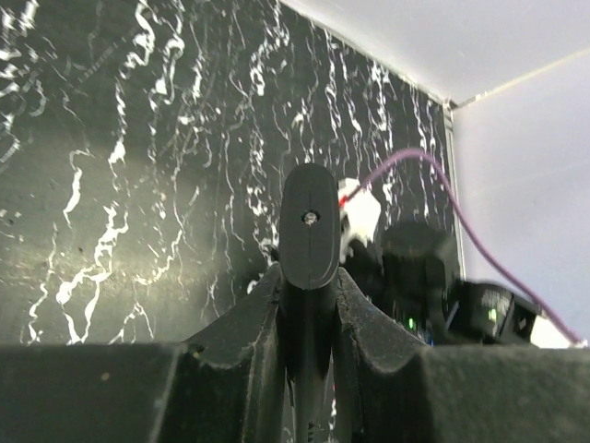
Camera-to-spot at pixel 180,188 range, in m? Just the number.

0.498

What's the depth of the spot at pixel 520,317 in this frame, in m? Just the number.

0.370

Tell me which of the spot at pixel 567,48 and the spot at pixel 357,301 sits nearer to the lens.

spot at pixel 357,301

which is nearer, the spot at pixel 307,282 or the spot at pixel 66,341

spot at pixel 307,282

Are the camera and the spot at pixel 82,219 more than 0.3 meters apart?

yes

